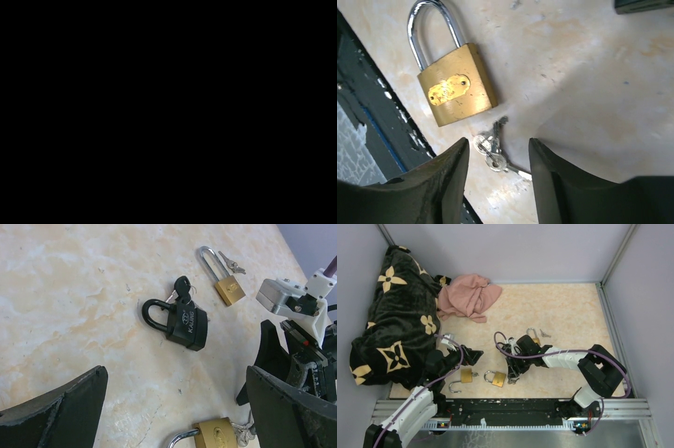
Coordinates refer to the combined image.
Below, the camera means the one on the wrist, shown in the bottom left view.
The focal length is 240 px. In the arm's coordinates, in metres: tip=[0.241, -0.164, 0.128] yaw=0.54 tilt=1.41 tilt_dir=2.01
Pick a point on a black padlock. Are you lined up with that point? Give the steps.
Black padlock: at (187, 325)
Where the gripper would land if lowered vertically: (114, 409)
Error right in the image ≈ 0.071 m
Error up in the image ≈ 0.109 m
Image right, in the arm's axes = (cos(yaw), sin(yaw)) = (cos(0.54), sin(0.54)) = (0.858, 0.514)
Image up, in the arm's axes = (-sin(yaw), cos(yaw)) = (-0.514, 0.858)
Move = error right × image right + error up × image up = 0.071 × (0.858, 0.514) + 0.109 × (-0.514, 0.858) = (0.005, 0.130) m
Target = tip + move = (0.241, -0.164) + (0.005, 0.130) = (0.246, -0.034) m
Distance to move = √(0.005² + 0.130²) = 0.130 m
Lined up (within 0.02 m)? 0.130 ≥ 0.02, so no
